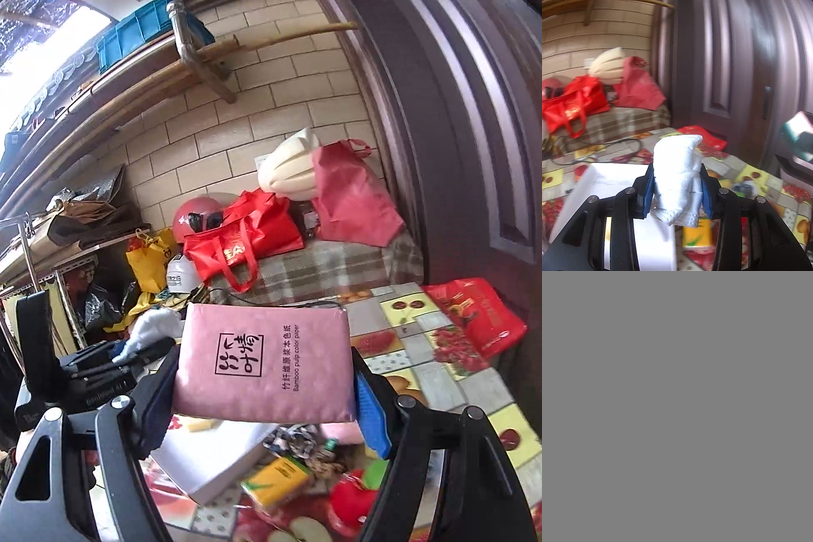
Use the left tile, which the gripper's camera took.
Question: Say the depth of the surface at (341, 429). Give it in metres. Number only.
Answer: 0.259

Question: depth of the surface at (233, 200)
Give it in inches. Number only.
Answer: 39.4

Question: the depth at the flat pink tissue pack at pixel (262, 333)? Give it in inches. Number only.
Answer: 3.7

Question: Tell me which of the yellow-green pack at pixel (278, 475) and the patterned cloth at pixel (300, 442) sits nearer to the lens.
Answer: yellow-green pack

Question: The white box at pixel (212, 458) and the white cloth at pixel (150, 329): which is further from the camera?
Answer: white box

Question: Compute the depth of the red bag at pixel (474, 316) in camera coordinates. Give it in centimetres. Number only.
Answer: 53.0

